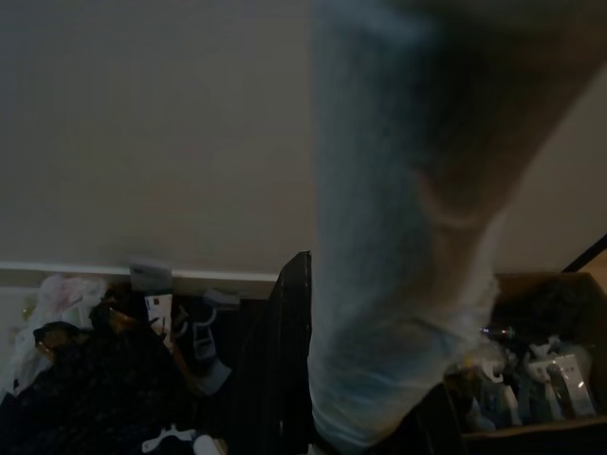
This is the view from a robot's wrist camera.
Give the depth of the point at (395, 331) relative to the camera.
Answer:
~58 millimetres.
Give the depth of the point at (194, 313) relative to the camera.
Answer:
~763 millimetres.
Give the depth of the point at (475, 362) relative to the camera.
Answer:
~673 millimetres.
